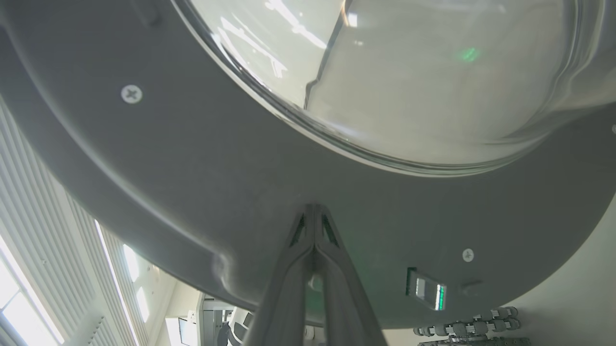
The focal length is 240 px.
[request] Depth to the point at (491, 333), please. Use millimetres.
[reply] 379 mm
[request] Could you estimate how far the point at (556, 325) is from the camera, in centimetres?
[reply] 36.0 cm
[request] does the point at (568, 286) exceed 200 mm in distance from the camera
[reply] yes
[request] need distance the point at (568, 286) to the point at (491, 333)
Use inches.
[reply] 5.8 in
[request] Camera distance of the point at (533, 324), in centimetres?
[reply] 38.7 cm
